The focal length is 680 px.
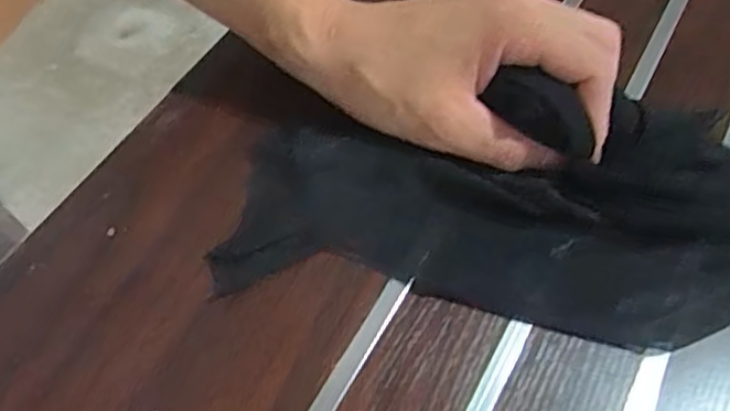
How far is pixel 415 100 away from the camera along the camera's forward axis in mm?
285

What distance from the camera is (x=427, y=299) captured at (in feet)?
0.924

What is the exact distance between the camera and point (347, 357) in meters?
0.268

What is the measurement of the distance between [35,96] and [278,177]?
4.267 ft

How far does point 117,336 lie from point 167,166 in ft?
0.277

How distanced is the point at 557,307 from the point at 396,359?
0.226ft

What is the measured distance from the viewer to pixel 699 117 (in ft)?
1.066

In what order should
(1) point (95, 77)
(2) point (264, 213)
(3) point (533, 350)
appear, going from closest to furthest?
(3) point (533, 350), (2) point (264, 213), (1) point (95, 77)

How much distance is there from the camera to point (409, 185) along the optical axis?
299 millimetres

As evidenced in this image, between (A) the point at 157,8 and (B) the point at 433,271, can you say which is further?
(A) the point at 157,8

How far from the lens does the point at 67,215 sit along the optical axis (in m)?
0.300

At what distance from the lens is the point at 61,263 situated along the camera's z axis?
0.287m

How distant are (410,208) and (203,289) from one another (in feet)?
0.309

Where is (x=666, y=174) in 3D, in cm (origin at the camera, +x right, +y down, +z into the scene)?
(12.8, -1.3, 29.5)

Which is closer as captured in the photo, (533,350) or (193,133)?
(533,350)

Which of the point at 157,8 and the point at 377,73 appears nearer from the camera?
the point at 377,73

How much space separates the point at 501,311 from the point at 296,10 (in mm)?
154

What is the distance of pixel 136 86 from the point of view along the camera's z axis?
1.475m

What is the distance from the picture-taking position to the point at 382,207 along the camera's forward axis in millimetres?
295

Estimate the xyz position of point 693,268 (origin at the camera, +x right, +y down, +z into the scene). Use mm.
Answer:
(133, 25, 284)

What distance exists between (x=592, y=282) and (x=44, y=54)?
1.604m

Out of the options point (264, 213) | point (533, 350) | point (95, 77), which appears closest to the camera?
point (533, 350)

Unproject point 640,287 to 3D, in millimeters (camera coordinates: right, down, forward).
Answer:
(111, 33, 281)
